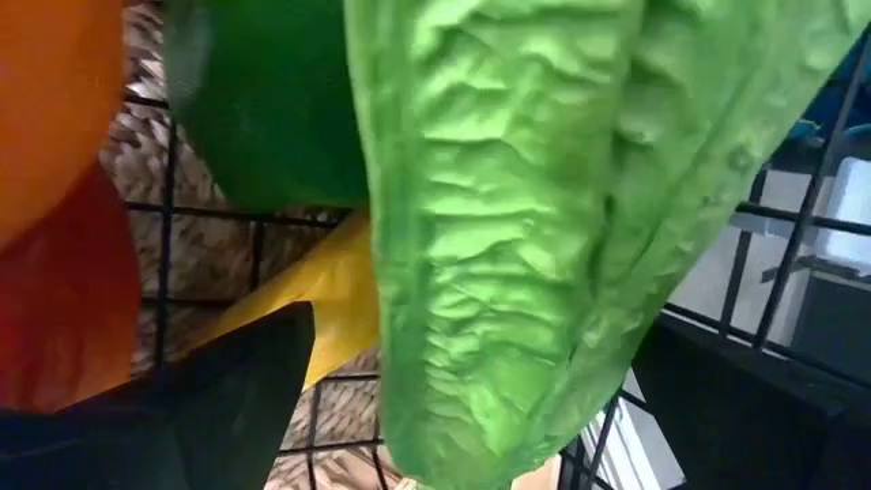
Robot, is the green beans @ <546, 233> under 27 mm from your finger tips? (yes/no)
no
